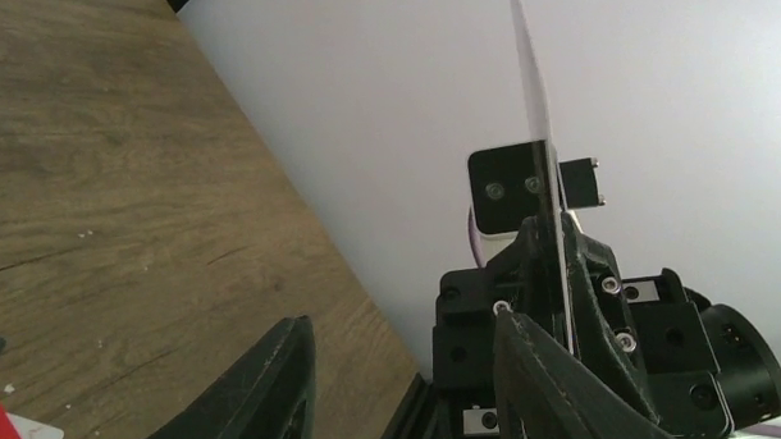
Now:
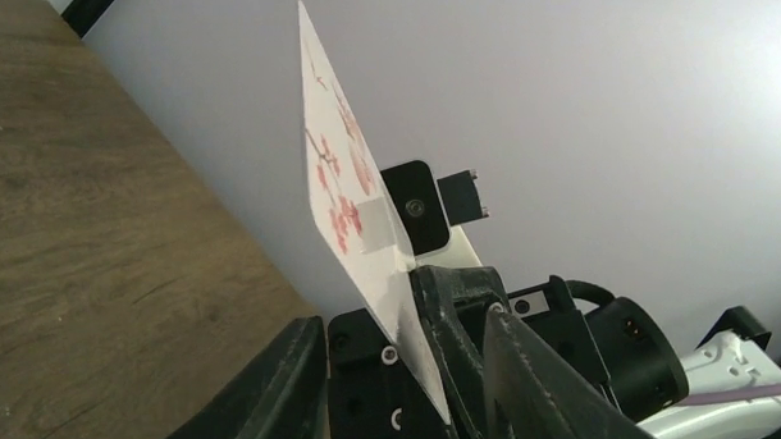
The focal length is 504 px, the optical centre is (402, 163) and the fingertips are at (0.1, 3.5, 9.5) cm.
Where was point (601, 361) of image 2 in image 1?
[711, 354]
